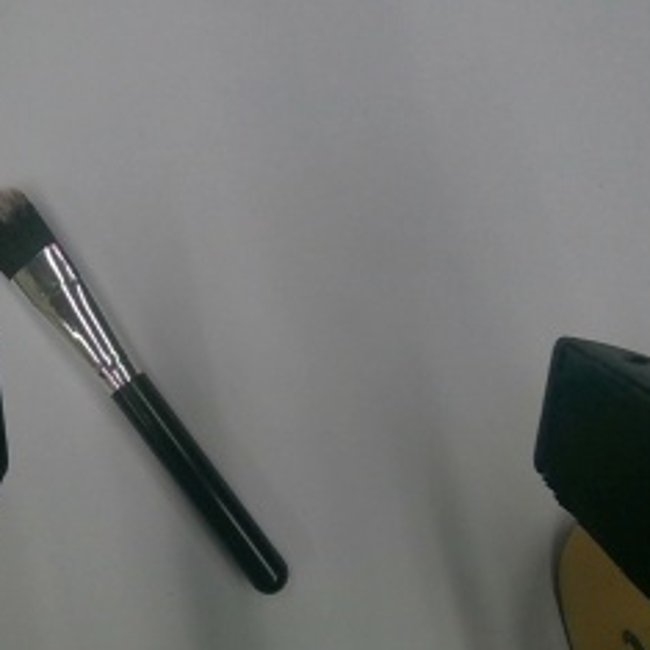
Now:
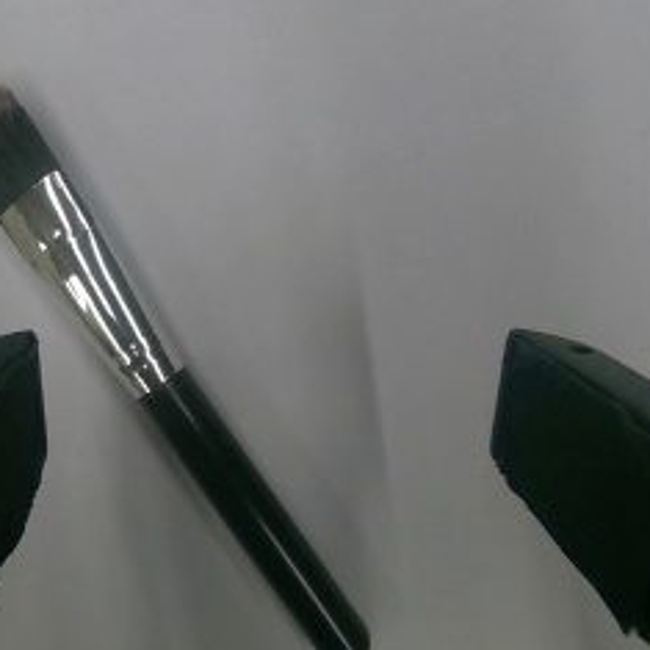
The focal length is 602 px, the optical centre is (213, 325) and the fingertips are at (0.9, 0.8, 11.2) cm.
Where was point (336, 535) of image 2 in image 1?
[263, 496]
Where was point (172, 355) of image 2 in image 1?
[134, 363]
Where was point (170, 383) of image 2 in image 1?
[134, 382]
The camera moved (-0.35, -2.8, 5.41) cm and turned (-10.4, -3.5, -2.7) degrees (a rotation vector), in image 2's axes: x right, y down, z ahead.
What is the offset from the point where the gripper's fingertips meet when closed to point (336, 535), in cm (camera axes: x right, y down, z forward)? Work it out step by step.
Match in image 1: (263, 496)
Lens distortion: small
Corrected for the turn = (263, 496) rotated by (10.4, 3.5, 2.7) degrees = (293, 386)
Parallax in y = 386 - 535 = -149 px
Pixels from centre = 386 - 325 = 61 px
Depth = (focal length · move down - pixels from centre · move ahead) / parallax = (602 · (-2.8) - 61 · 5.41) / (-149) = (-1685.6 - 330.01) / (-149) = -2015.61 / (-149) = 13.5 cm
Right of the camera = (x - centre x) · depth / focal length = (336 - 213) · 13.5 / 602 = 2.8 cm
Down from the camera = (y - centre y) · depth / focal length = (535 - 325) · 13.5 / 602 = 4.7 cm
Offset = (right, down, depth) - fingertips = (2.8, 4.7, 13.5) - (0.9, 0.8, 11.2) = (1.9, 3.9, 2.3) cm
Between the fingers? no
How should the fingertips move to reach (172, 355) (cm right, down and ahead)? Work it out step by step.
Match in image 1: (134, 363)
Lens distortion: small
Corrected for the turn = (134, 363) rotated by (10.4, 3.5, 2.7) degrees = (172, 251)
Parallax in y = 251 - 355 = -104 px
Pixels from centre = 251 - 325 = -74 px
Depth = (focal length · move down - pixels from centre · move ahead) / parallax = (602 · (-2.8) - (-74) · 5.41) / (-104) = (-1685.6 - (-400.34)) / (-104) = -1285.26 / (-104) = 12.4 cm
Right of the camera = (x - centre x) · depth / focal length = (172 - 213) · 12.4 / 602 = -0.8 cm
Down from the camera = (y - centre y) · depth / focal length = (355 - 325) · 12.4 / 602 = 0.6 cm
Offset = (right, down, depth) - fingertips = (-0.8, 0.6, 12.4) - (0.9, 0.8, 11.2) = (-1.7, -0.2, 1.2) cm
Between the fingers? maybe
